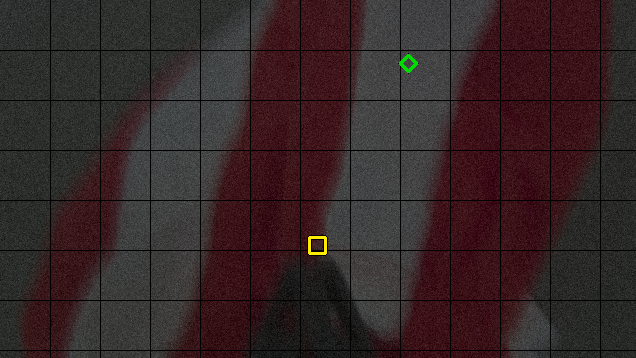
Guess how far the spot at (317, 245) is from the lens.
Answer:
10.5 centimeters
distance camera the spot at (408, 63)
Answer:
13.0 centimeters
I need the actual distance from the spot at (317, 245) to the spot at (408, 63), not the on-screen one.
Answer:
5.8 centimeters
